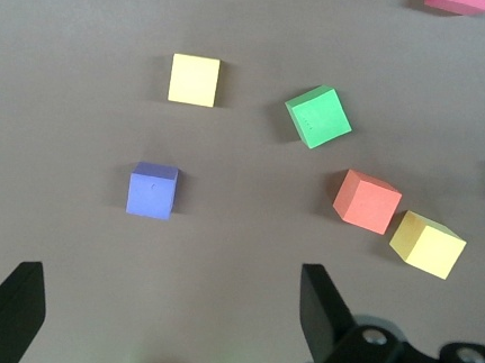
Operator: If I'm facing the camera, should I look to my right or left of the green block at <316, 112> to find the blue block at <152, 189>?
a. right
b. left
Robot: a
Operator: If someone said the green block at <316, 112> is to the right of the blue block at <152, 189> in this photo, would they be right?
a. yes
b. no
Robot: a
